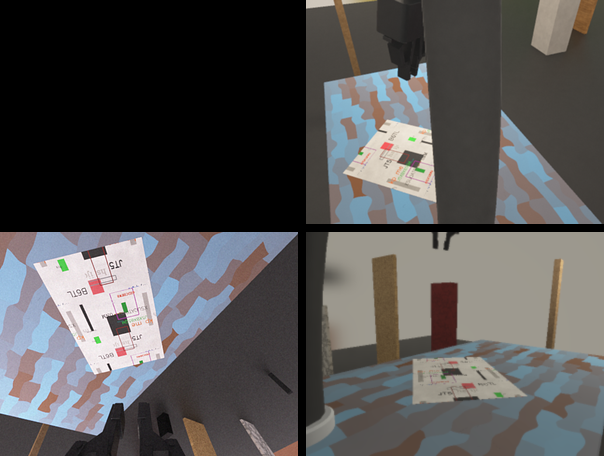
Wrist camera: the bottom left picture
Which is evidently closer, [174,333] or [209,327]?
[174,333]

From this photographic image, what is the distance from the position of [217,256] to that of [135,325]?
23.3 cm

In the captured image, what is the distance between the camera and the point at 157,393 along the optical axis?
6.117 feet

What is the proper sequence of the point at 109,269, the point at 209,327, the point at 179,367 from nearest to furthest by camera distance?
the point at 109,269, the point at 209,327, the point at 179,367

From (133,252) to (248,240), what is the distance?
0.235m

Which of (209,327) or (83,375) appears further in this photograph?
(209,327)

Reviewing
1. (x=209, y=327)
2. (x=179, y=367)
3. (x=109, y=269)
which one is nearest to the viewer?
(x=109, y=269)

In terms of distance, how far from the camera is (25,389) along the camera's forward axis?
461 millimetres

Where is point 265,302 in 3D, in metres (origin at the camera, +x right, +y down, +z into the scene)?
(1.018, -0.367, 1.391)

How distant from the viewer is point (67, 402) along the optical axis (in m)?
0.513

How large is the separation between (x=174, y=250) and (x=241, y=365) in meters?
1.833

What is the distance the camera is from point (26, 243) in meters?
0.282

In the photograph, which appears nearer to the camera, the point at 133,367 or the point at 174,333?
the point at 174,333

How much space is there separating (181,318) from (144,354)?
0.142 metres

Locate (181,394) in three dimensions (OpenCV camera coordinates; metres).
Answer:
(0.402, 0.616, 1.936)

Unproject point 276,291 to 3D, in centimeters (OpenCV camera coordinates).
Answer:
(108.4, -44.4, 135.1)

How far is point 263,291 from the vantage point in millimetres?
1335

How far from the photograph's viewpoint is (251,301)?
1.371 meters

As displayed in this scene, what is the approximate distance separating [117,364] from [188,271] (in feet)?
0.978

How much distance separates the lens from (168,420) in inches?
79.69

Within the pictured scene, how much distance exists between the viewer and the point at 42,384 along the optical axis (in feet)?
1.505

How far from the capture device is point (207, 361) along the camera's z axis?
1.691 m

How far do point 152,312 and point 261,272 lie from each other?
1322 mm
